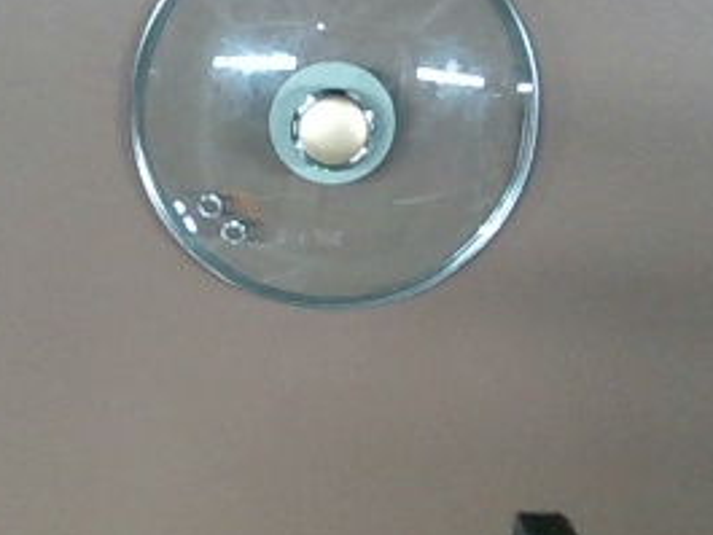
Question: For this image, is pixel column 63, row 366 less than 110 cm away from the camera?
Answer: yes

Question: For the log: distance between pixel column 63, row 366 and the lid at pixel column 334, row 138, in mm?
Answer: 237 mm

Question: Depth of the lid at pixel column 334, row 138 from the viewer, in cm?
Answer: 56.4 cm

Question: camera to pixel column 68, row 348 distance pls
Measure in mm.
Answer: 652 mm

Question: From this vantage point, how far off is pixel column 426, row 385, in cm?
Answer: 66.8 cm

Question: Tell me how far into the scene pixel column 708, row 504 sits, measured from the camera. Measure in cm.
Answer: 69.7 cm

